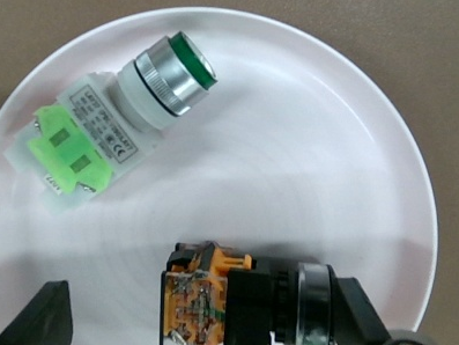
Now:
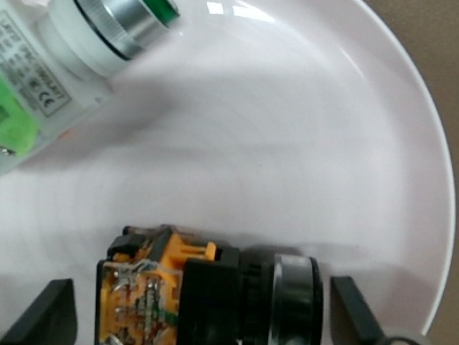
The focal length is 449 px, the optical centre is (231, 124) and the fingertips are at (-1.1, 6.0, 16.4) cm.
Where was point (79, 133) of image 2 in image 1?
[136, 171]
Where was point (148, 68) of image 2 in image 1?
[192, 120]
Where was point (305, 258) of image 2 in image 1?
[323, 265]
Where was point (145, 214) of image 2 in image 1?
[189, 232]
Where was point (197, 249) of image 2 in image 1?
[236, 260]
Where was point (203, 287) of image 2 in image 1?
[243, 290]
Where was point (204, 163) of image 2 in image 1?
[235, 191]
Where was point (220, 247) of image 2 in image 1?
[254, 258]
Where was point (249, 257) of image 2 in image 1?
[277, 265]
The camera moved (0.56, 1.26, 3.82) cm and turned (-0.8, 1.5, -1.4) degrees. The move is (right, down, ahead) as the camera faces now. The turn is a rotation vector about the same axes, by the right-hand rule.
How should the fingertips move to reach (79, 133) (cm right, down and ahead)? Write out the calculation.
Same point in image 1: (136, 171)
Lens distortion: small
With the camera's turn undone = (136, 171) rotated by (0.8, -1.5, 1.4) degrees = (123, 162)
Disparity in x = 123 - 79 = 44 px
Pixels from centre = 123 - 231 = -108 px
Depth = (focal length * move right - pixels from centre * move ahead) / disparity = (449 * 0.56 - (-108) * 3.82) / 44 = (251.44 - (-412.56)) / 44 = 664 / 44 = 15.1 cm
Right of the camera = (x - centre x) * depth / focal length = (79 - 231) * 15.1 / 449 = -5.1 cm
Down from the camera = (y - centre y) * depth / focal length = (133 - 124) * 15.1 / 449 = 0.3 cm
From the fingertips = (right, down, depth) - fingertips = (-5.1, 0.3, 15.1) - (-1.1, 6.0, 16.4) = (-4.0, -5.7, -1.3) cm
Between the fingers? no
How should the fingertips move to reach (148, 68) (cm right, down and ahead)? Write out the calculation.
Same point in image 1: (192, 120)
Lens distortion: small
With the camera's turn undone = (192, 120) rotated by (0.8, -1.5, 1.4) degrees = (180, 113)
Disparity in y = 113 - 68 = 45 px
Pixels from centre = 113 - 124 = -11 px
Depth = (focal length * move down - pixels from centre * move ahead) / disparity = (449 * 1.26 - (-11) * 3.82) / 45 = (565.74 - (-42.02)) / 45 = 607.76 / 45 = 13.5 cm
Right of the camera = (x - centre x) * depth / focal length = (148 - 231) * 13.5 / 449 = -2.5 cm
Down from the camera = (y - centre y) * depth / focal length = (68 - 124) * 13.5 / 449 = -1.7 cm
From the fingertips = (right, down, depth) - fingertips = (-2.5, -1.7, 13.5) - (-1.1, 6.0, 16.4) = (-1.4, -7.7, -2.9) cm
Between the fingers? no
